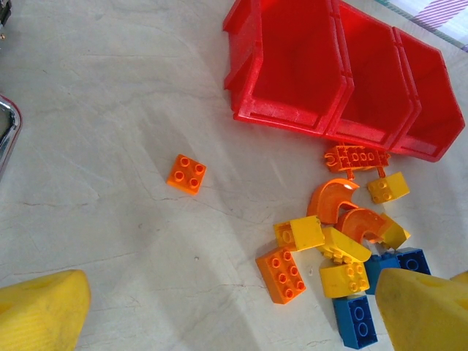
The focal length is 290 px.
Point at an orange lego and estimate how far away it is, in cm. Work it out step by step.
Pixel: (187, 173)
Opposite edges: (172, 168), (202, 181)
Size in pixels = sqrt((202 - 172)^2 + (181 - 168)^2) = 33 px
Physical size ≈ 3.1 cm
Depth = focal length * physical size / size in pixels = 290 * 3.1 / 33 = 27.2 cm
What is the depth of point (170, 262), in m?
0.260
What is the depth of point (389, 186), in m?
0.381
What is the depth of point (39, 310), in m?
0.071
